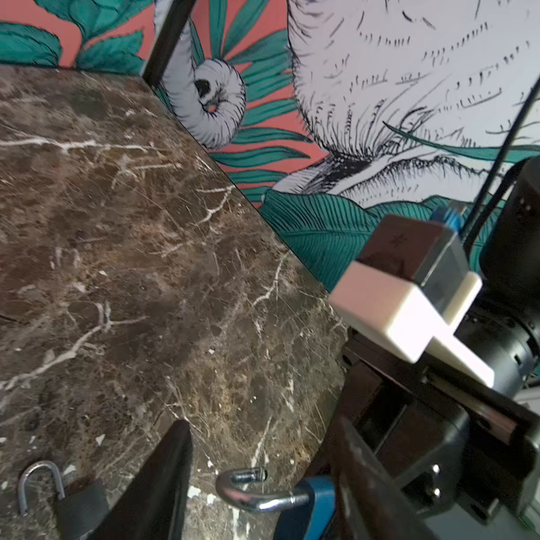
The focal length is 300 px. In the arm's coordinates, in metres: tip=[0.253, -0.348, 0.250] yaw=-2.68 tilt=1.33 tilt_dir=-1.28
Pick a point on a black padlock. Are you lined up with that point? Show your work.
Black padlock: at (81, 509)
Going straight down, the gripper lands at: (70, 534)
Error right in the image ~ 0.000 m
Error up in the image ~ 0.013 m
Image right, in the arm's axes = (cos(yaw), sin(yaw)) = (cos(-2.68), sin(-2.68)) = (-0.895, -0.445)
Image up, in the arm's axes = (-sin(yaw), cos(yaw)) = (0.445, -0.895)
Move = error right * image right + error up * image up = 0.000 * (-0.895, -0.445) + 0.013 * (0.445, -0.895) = (0.006, -0.012) m
New position = tip + move = (0.253, -0.348) + (0.006, -0.012) = (0.259, -0.360) m
Distance to move = sqrt(0.006**2 + (-0.012)**2) = 0.013 m
Lined up (within 0.02 m)? 0.013 < 0.02, so yes
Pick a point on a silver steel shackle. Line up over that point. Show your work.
Silver steel shackle: at (249, 501)
Going straight down, the gripper lands at: (70, 534)
Error right in the image ~ 0.024 m
Error up in the image ~ -0.008 m, ignoring height (the point only appears above the landing spot because of the viewpoint)
Image right, in the arm's axes = (cos(yaw), sin(yaw)) = (cos(-2.68), sin(-2.68)) = (-0.895, -0.445)
Image up, in the arm's axes = (-sin(yaw), cos(yaw)) = (0.445, -0.895)
Move = error right * image right + error up * image up = 0.024 * (-0.895, -0.445) + (-0.008) * (0.445, -0.895) = (-0.025, -0.004) m
New position = tip + move = (0.253, -0.348) + (-0.025, -0.004) = (0.228, -0.352) m
Distance to move = sqrt((-0.025)**2 + (-0.004)**2) = 0.025 m
Lined up before moving (within 0.02 m)? 0.025 >= 0.02, so no
